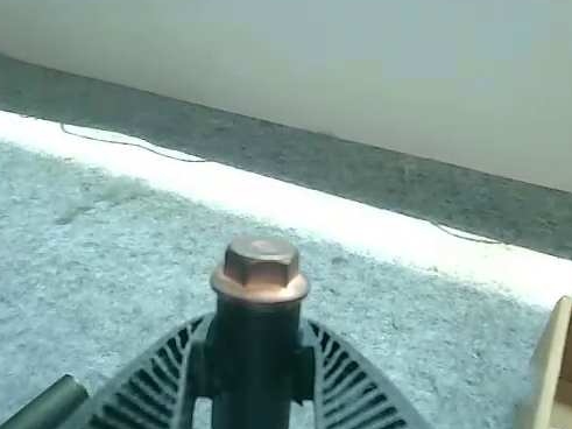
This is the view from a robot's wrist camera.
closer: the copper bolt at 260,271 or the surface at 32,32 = The copper bolt at 260,271.
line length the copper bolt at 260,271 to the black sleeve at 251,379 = 24 millimetres.
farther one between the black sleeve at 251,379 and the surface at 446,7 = The surface at 446,7.
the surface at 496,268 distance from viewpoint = 346 millimetres.
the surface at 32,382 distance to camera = 252 millimetres.
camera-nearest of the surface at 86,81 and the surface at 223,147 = The surface at 223,147.
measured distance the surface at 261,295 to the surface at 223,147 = 377 millimetres.
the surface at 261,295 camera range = 108 millimetres.
